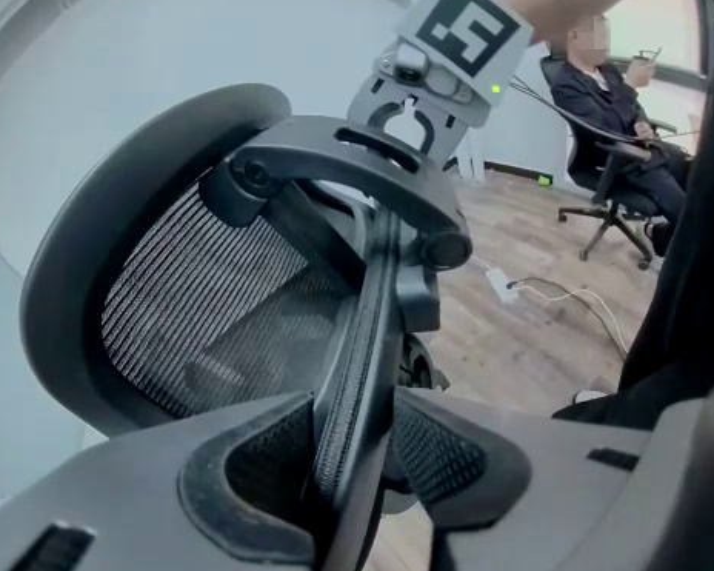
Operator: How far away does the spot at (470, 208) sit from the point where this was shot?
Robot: Close to 1.731 m.
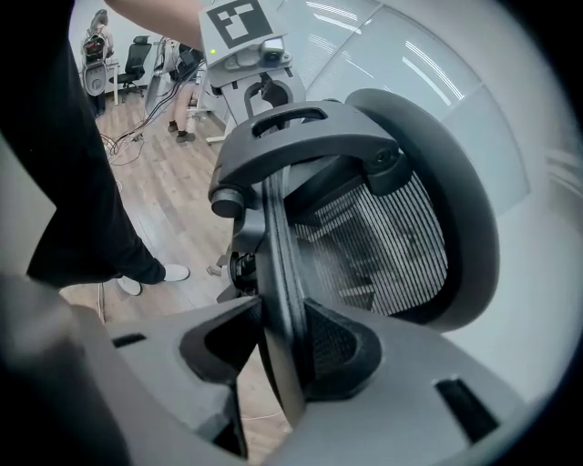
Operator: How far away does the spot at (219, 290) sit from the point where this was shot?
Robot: Close to 0.928 m.
